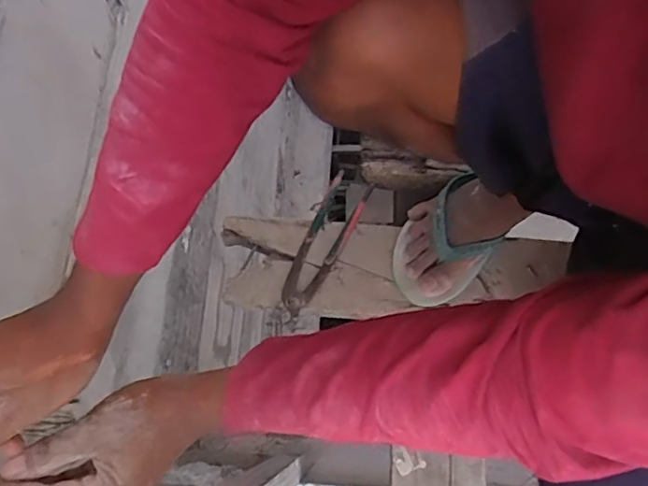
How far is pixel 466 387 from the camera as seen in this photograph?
349 mm

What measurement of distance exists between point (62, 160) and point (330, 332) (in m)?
0.353

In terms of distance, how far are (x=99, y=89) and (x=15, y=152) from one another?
0.614 feet

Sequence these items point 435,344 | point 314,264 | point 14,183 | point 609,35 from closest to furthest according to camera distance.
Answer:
point 609,35 → point 435,344 → point 14,183 → point 314,264

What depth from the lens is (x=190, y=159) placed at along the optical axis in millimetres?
380

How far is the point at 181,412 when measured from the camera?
0.418m

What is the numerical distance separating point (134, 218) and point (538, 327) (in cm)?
25.4

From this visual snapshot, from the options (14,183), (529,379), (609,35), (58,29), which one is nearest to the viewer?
(609,35)

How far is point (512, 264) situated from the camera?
2.471 feet

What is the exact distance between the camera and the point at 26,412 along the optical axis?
1.236 ft

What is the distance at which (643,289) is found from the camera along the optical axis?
28.3 cm

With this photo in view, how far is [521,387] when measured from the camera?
1.091 feet

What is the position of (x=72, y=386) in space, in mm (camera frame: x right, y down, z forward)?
(-166, 94, 382)

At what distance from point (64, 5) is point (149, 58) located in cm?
29.9

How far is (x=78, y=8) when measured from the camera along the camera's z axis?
0.602m

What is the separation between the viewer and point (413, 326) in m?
0.397

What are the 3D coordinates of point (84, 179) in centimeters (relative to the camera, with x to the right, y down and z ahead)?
(-26.1, -6.9, 63.2)

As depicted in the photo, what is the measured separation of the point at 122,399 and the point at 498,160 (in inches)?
13.38

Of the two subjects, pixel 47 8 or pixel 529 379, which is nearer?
pixel 529 379

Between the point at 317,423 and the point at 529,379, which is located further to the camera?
the point at 317,423

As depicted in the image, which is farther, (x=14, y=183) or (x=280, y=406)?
(x=14, y=183)

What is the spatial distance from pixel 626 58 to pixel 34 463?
436 mm

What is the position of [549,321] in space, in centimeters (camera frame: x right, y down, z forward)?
(12.5, 4.3, 32.3)
